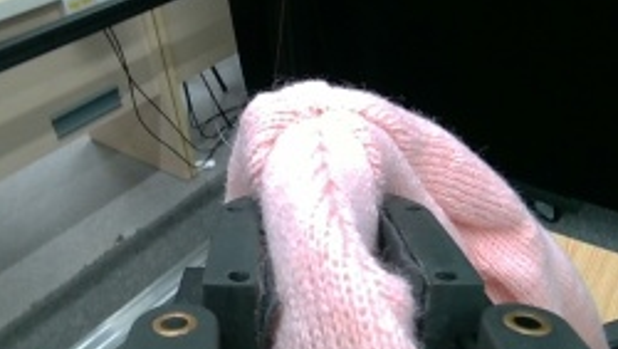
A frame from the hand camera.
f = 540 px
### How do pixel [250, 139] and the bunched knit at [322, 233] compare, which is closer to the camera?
the bunched knit at [322, 233]

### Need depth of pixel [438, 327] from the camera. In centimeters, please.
7.9 cm

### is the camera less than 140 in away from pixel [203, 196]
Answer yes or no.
yes

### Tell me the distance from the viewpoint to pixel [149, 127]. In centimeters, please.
164.6 cm

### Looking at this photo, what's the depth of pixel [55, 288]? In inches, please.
53.9 in

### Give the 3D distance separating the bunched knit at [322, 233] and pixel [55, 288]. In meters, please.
1.482 m

